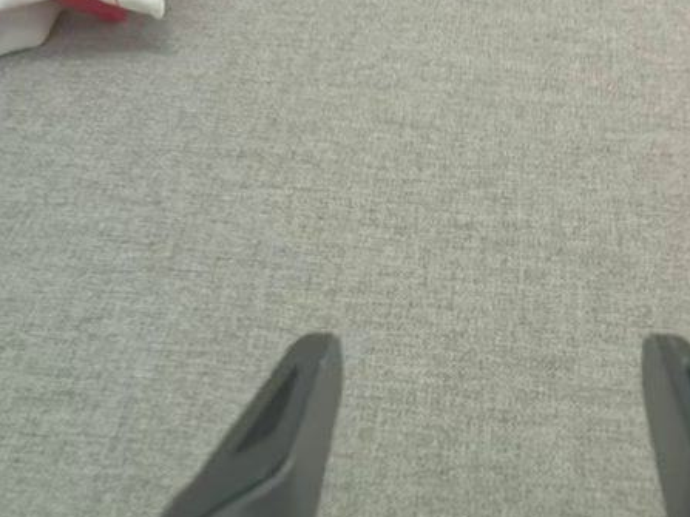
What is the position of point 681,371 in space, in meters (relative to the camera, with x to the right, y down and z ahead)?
(0.043, 0.014, 0.091)

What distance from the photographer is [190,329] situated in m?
0.163

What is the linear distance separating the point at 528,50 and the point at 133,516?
16.2 centimetres

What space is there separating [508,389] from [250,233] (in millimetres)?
70

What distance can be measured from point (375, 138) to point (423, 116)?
15mm

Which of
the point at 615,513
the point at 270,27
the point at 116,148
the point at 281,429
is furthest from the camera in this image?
the point at 270,27

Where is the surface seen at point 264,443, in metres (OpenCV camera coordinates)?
(-0.009, 0.021, 0.087)

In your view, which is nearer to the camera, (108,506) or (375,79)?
(108,506)

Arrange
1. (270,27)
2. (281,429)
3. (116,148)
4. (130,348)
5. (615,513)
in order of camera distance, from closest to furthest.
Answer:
(281,429), (615,513), (130,348), (116,148), (270,27)

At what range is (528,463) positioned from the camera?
0.445 feet

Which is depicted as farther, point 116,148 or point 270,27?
point 270,27

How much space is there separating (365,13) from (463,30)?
0.031 m

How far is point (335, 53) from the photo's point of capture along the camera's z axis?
225 mm

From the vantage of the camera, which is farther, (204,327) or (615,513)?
(204,327)

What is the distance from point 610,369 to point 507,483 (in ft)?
0.108

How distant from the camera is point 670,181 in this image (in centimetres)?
17.8

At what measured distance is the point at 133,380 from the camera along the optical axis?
0.157 metres

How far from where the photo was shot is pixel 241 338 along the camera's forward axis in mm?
160

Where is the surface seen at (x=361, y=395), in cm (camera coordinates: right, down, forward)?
(0.4, 2.7, 14.9)

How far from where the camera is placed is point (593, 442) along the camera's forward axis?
13.7 centimetres

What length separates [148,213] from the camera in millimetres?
186

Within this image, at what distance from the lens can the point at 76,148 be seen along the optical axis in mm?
205

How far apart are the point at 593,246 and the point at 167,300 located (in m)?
0.094
